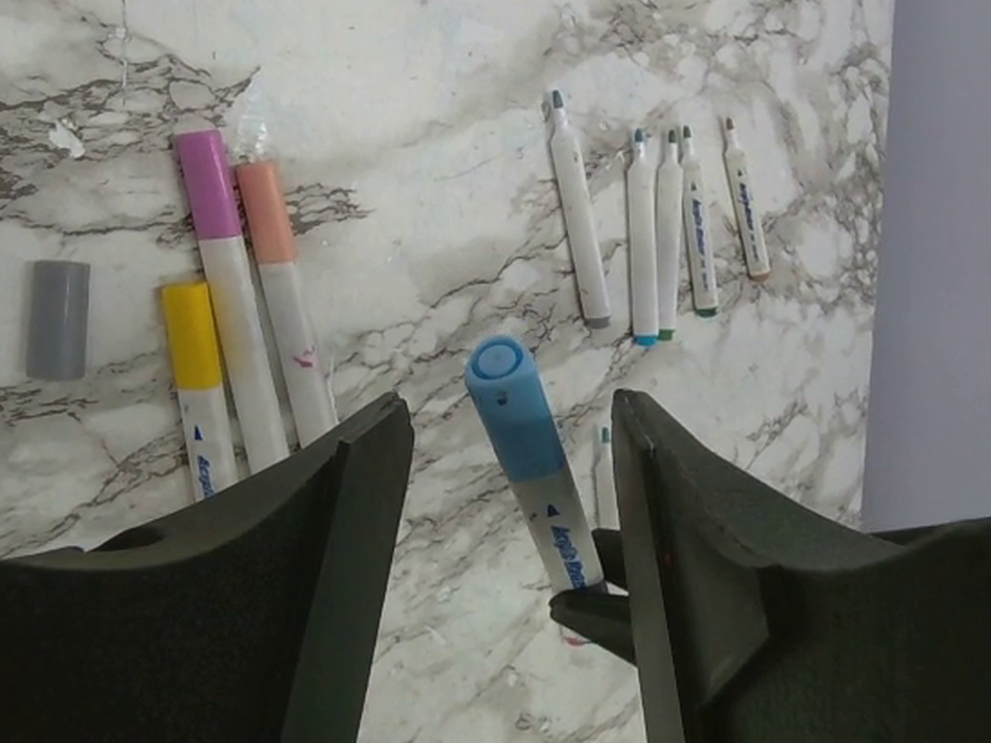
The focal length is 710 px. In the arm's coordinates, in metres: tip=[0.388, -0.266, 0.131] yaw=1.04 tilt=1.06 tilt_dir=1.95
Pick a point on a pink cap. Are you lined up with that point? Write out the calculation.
Pink cap: at (201, 150)
Where the gripper would land if lowered vertically: (268, 352)
Gap right in the image ≈ -0.018 m
Gap up in the image ≈ 0.060 m
Image right, in the arm's axes = (cos(yaw), sin(yaw)) = (cos(1.04), sin(1.04)) = (0.506, 0.862)
Image up, in the arm's axes = (-sin(yaw), cos(yaw)) = (-0.862, 0.506)
Move = gap right · image right + gap up · image up = -0.018 · (0.506, 0.862) + 0.060 · (-0.862, 0.506) = (-0.061, 0.015) m
Goal = tip + move = (0.388, -0.266) + (-0.061, 0.015) = (0.327, -0.251) m
Length of the move = √((-0.061)² + 0.015²) = 0.063 m
Lined up (within 0.02 m)? 0.063 ≥ 0.02, so no
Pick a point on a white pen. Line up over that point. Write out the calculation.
White pen: at (563, 145)
Where the gripper would land if lowered vertically: (268, 352)
Gap right in the image ≈ 0.138 m
Gap up in the image ≈ 0.074 m
Image right, in the arm's axes = (cos(yaw), sin(yaw)) = (cos(1.04), sin(1.04)) = (0.506, 0.862)
Image up, in the arm's axes = (-sin(yaw), cos(yaw)) = (-0.862, 0.506)
Move = gap right · image right + gap up · image up = 0.138 · (0.506, 0.862) + 0.074 · (-0.862, 0.506) = (0.006, 0.156) m
Goal = tip + move = (0.388, -0.266) + (0.006, 0.156) = (0.394, -0.110) m
Length of the move = √(0.006² + 0.156²) = 0.156 m
Lined up to begin with (within 0.02 m)? 0.156 ≥ 0.02, so no
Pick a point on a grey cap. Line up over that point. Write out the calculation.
Grey cap: at (60, 282)
Where the gripper would land if lowered vertically: (268, 352)
Gap right in the image ≈ -0.054 m
Gap up in the image ≈ 0.024 m
Image right, in the arm's axes = (cos(yaw), sin(yaw)) = (cos(1.04), sin(1.04)) = (0.506, 0.862)
Image up, in the arm's axes = (-sin(yaw), cos(yaw)) = (-0.862, 0.506)
Move = gap right · image right + gap up · image up = -0.054 · (0.506, 0.862) + 0.024 · (-0.862, 0.506) = (-0.048, -0.034) m
Goal = tip + move = (0.388, -0.266) + (-0.048, -0.034) = (0.340, -0.300) m
Length of the move = √((-0.048)² + (-0.034)²) = 0.059 m
Lined up to begin with (within 0.02 m)? 0.059 ≥ 0.02, so no
